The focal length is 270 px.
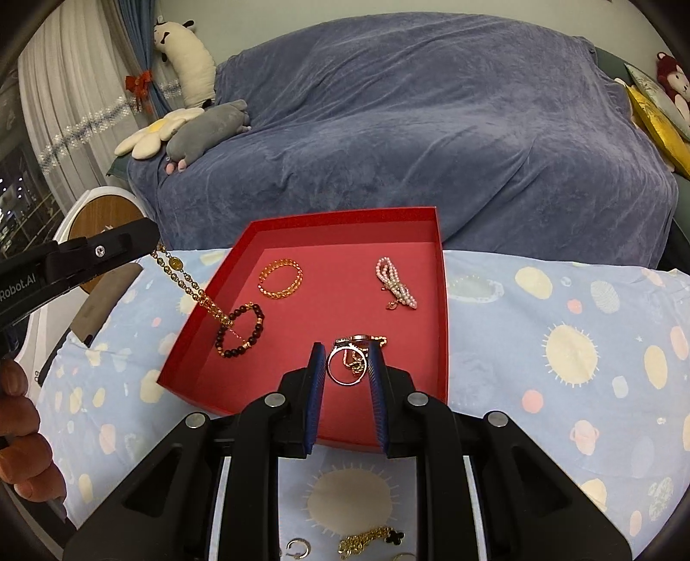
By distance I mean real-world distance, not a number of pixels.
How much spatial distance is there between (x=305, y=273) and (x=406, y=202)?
456mm

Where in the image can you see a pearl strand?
(396,287)

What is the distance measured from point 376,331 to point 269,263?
0.180m

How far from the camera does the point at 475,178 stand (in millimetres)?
578

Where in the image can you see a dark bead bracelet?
[241,330]

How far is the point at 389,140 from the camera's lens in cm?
62.8

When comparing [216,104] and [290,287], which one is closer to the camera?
[290,287]

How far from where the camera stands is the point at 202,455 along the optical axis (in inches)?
2.12

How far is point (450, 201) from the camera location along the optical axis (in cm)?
62.8

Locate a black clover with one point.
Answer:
(371, 541)

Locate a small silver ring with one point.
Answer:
(297,550)

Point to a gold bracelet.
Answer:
(280,278)

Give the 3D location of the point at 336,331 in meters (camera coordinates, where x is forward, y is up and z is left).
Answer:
(0.252, -0.049, 0.008)

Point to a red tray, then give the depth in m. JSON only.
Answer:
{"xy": [345, 218], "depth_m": 0.310}

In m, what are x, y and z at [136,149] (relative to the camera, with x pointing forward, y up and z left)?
(0.837, 0.608, 0.969)

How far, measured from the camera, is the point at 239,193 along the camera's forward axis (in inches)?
32.10

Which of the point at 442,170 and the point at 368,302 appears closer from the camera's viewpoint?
the point at 368,302

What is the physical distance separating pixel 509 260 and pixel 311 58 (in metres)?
1.225

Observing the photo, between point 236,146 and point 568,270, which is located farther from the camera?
point 236,146

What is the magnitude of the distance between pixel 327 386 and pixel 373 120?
790 mm

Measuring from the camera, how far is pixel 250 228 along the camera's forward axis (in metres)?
0.337

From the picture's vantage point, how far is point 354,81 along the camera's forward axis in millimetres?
827

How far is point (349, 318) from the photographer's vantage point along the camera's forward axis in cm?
25.9
